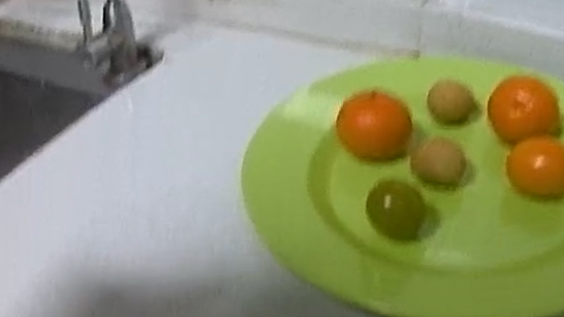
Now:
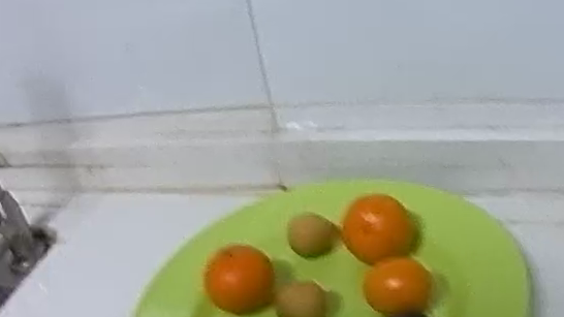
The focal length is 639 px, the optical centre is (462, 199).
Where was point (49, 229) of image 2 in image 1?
[155, 49]
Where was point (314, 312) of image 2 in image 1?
[452, 172]
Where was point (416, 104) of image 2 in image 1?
out of view
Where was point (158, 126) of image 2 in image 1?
out of view
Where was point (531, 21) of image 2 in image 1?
out of view
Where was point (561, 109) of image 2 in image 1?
out of view
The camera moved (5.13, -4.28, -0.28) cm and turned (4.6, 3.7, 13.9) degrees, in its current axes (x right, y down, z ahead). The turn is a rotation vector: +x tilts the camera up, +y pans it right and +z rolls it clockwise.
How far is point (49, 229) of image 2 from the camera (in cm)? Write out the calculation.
In image 1: (155, 49)
Lens distortion: too large to triangulate
Estimated depth ≈ 44.5 cm
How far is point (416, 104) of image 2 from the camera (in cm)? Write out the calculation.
In image 1: out of view, so can't triangulate
Estimated depth ≈ 41.9 cm
